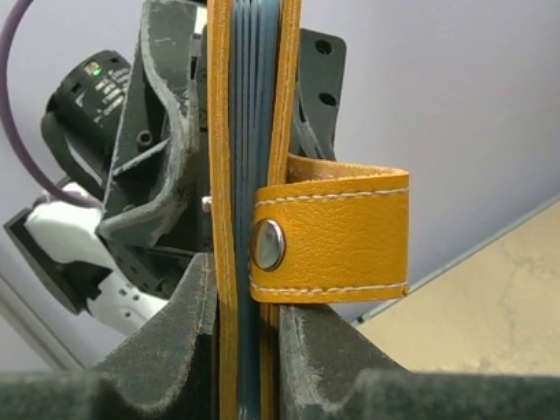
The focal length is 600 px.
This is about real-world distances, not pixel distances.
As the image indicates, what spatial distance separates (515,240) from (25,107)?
644 millimetres

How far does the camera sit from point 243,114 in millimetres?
114

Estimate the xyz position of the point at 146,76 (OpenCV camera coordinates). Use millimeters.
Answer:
(-52, -52, 229)

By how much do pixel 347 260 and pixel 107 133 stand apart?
228 millimetres

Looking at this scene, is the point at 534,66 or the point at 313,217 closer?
the point at 313,217

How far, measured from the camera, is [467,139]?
82.7 cm

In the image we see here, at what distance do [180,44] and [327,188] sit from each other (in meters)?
0.139

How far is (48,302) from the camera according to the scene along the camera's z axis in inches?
31.09

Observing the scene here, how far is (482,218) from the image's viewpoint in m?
0.873

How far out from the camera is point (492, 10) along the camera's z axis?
77.1cm

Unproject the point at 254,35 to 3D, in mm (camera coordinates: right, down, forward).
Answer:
(-5, -33, 112)

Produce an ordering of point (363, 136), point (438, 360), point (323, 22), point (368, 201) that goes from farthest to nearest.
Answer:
1. point (363, 136)
2. point (323, 22)
3. point (438, 360)
4. point (368, 201)

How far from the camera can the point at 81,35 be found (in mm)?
689

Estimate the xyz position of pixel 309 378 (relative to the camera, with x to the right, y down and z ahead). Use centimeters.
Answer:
(0.4, 2.1, 7.5)

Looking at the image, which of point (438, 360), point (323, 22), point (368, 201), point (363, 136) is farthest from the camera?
point (363, 136)

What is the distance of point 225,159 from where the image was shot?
4.48 inches

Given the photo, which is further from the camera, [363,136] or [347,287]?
[363,136]

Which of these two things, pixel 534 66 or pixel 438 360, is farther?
pixel 534 66

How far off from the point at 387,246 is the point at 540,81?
804 millimetres

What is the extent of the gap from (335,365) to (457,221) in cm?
82.5

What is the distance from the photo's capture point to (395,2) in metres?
0.747

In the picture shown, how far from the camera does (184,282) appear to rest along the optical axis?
0.399 feet

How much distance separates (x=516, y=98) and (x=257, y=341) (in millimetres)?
792
